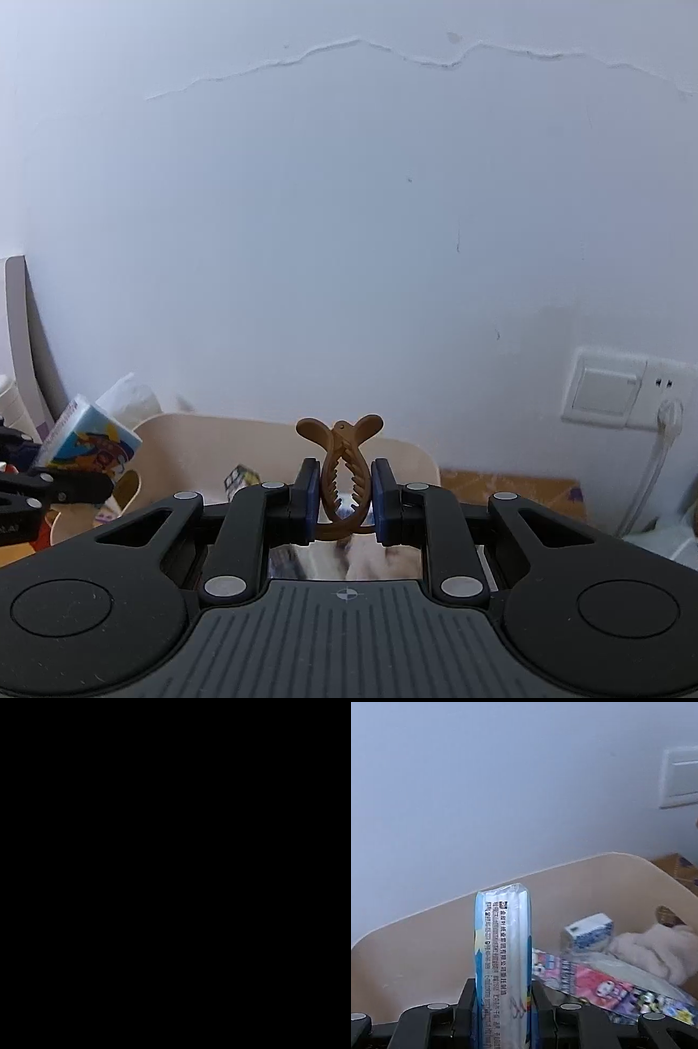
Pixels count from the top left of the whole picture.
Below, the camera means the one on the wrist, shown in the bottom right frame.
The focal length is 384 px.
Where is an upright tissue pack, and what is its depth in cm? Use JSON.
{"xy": [504, 967], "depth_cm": 12.2}
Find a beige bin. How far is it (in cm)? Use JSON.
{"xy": [383, 957], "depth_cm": 29.1}
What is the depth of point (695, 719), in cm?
39.1
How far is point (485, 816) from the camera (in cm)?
37.0
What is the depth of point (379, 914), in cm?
38.9
